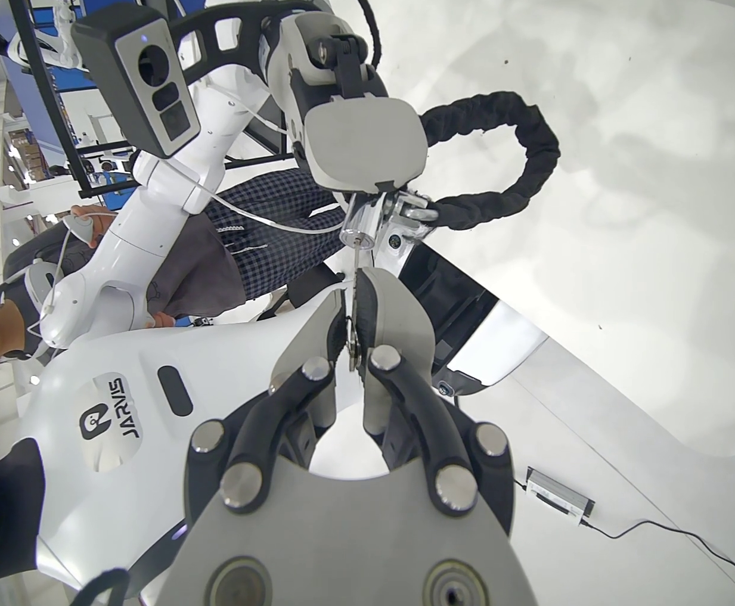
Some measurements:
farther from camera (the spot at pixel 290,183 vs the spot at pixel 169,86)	the spot at pixel 290,183
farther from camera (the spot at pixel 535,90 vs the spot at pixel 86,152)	the spot at pixel 86,152
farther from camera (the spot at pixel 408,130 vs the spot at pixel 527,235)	the spot at pixel 527,235
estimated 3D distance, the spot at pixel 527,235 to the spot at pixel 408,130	35.6 centimetres
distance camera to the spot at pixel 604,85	28.4 centimetres
